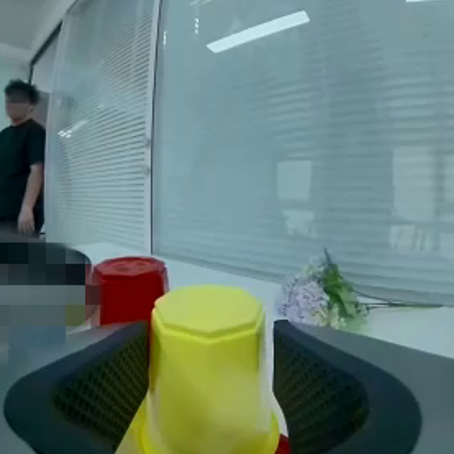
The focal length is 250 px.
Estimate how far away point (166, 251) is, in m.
0.768
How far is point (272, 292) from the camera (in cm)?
48.1
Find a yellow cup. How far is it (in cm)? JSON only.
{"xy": [210, 423], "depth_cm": 7.9}
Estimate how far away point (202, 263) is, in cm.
67.4
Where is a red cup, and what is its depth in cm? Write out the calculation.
Position in the image: (130, 284)
Edges: (99, 292), (168, 289)
Size in the image = √((168 - 99)² + (292 - 289)²) = 69 px
Actual size ≈ 4.2 cm
Distance from the camera = focal length × actual size / size in the image = 250 × 4.2 / 69 = 15.2 cm
